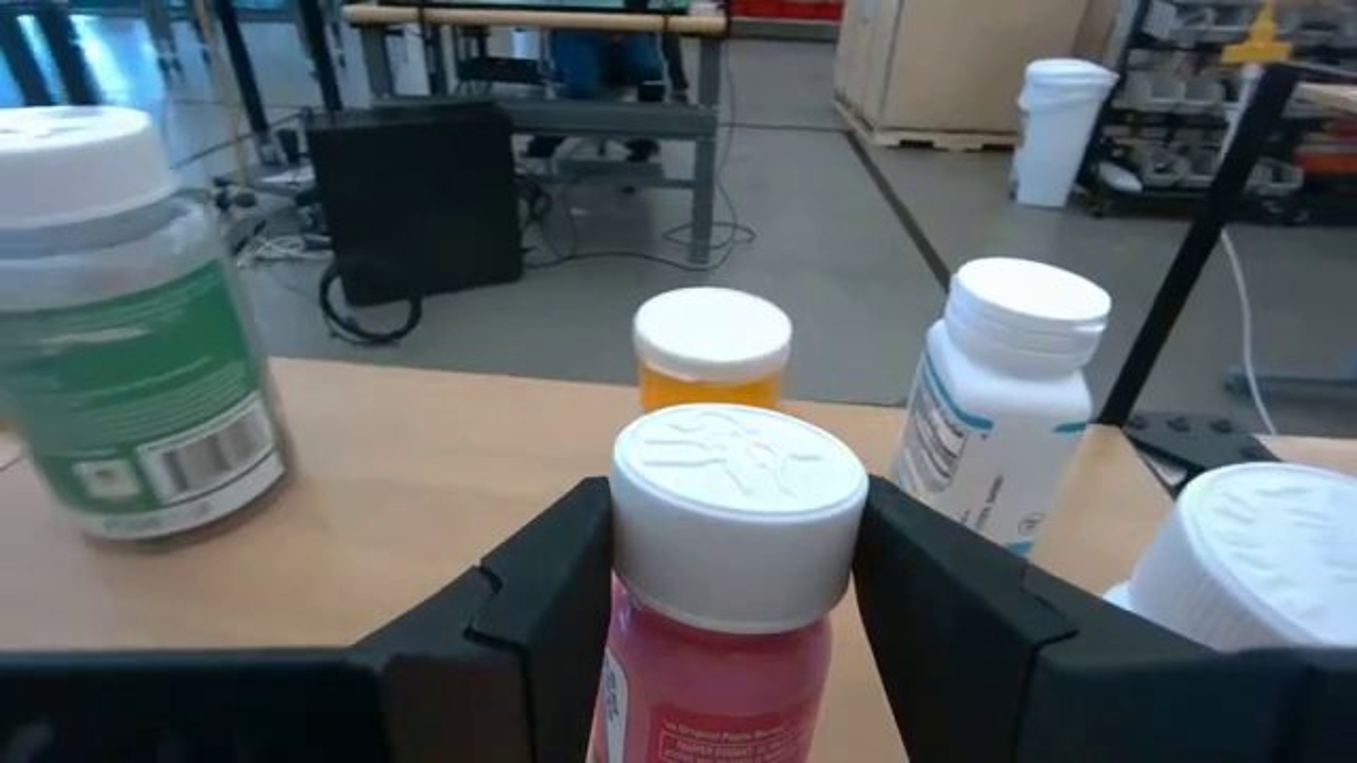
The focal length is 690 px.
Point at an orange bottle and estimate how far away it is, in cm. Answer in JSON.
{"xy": [713, 355], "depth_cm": 19.2}
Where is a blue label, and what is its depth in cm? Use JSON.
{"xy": [987, 414], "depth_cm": 19.0}
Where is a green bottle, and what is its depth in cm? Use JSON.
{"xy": [128, 403], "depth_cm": 17.9}
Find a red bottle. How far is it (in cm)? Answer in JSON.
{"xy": [730, 634], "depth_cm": 9.0}
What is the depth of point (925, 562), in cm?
7.8
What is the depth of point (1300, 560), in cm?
9.2
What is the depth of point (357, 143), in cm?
185.8
